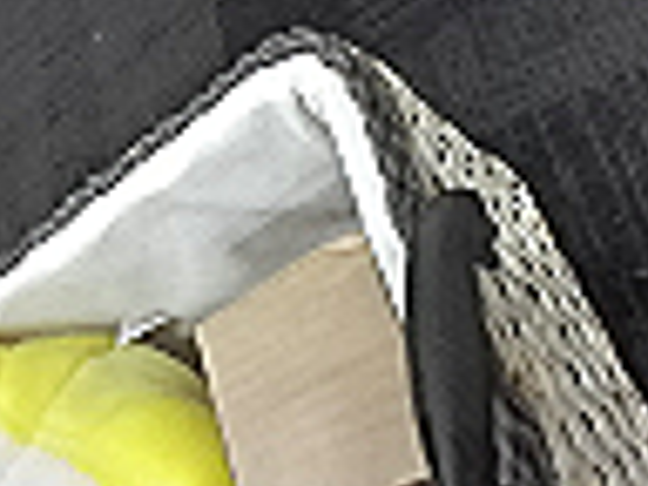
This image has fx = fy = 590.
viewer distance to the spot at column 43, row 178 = 61cm.
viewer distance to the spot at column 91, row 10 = 58cm.
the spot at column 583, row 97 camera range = 31cm.
